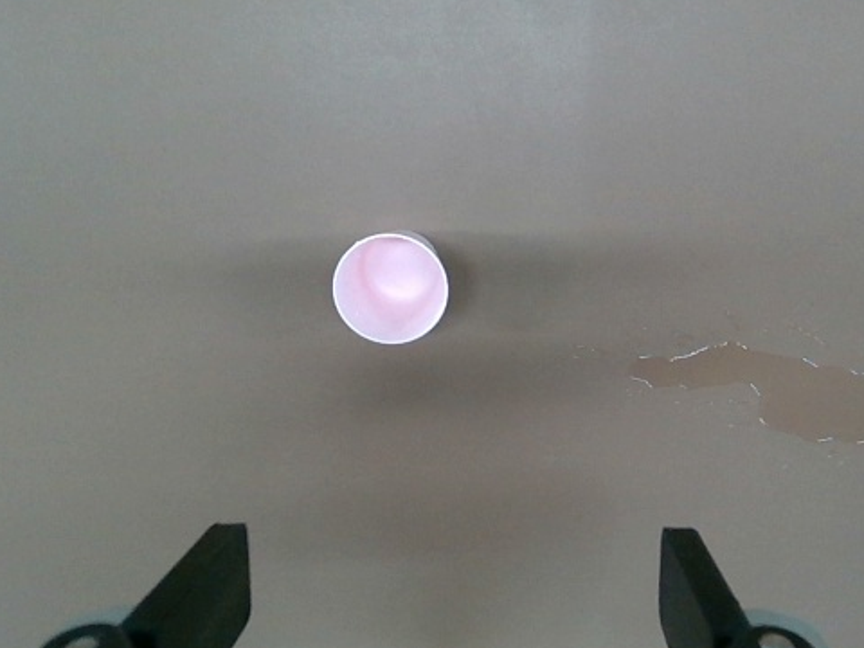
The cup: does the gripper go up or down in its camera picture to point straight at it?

up

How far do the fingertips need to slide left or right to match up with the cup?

7.5 cm left

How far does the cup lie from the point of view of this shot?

about 54.5 cm

